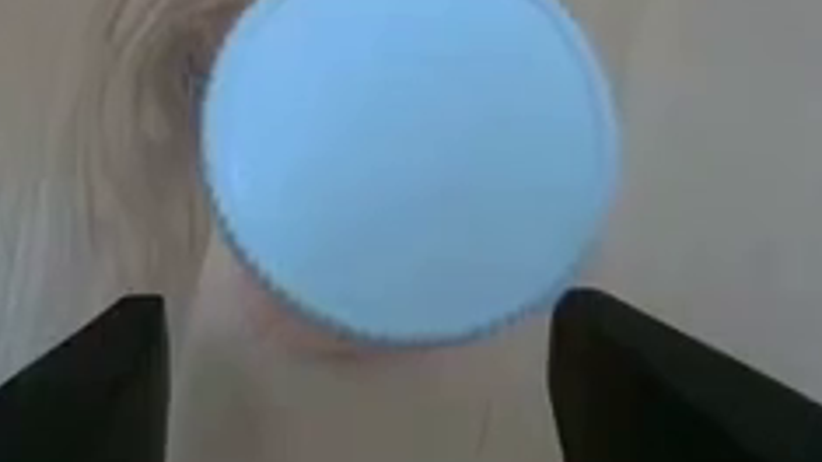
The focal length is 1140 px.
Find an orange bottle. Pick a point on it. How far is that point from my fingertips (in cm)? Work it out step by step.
Where the fingertips would meet: at (361, 348), depth ≈ 11.0 cm
Orange bottle: at (411, 145), depth ≈ 7.0 cm
Forward = object depth − fingertip depth = 7.0 − 11.0 = -4.0 cm
Right of the fingertips ≈ -0.1 cm
Down from the fingertips ≈ -1.9 cm
Straight-line distance = √(forward² + right² + down²) = √((-4.0)² + (-0.1)² + (-1.9)²) = 4.4 cm
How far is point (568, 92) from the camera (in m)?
0.071
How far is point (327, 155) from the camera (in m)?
0.070
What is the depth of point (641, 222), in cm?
13.5
